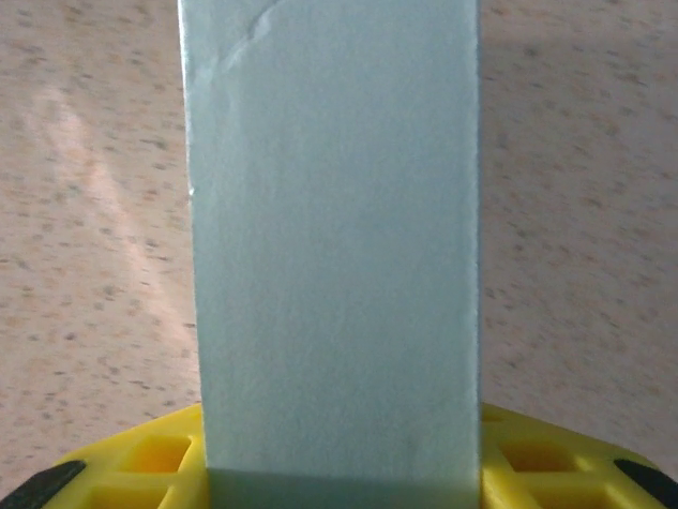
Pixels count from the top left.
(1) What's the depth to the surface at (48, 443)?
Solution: Approximately 17 cm
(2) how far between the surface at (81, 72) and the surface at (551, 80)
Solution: Approximately 18 cm
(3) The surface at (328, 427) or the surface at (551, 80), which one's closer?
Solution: The surface at (328, 427)
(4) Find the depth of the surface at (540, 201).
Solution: Approximately 16 cm
